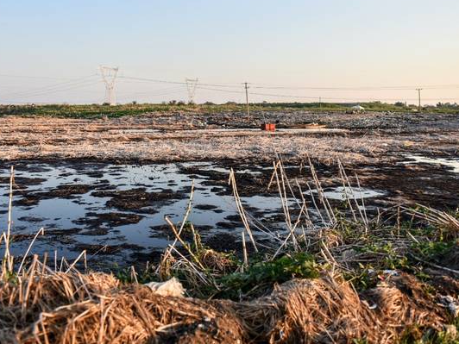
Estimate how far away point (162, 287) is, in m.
4.27
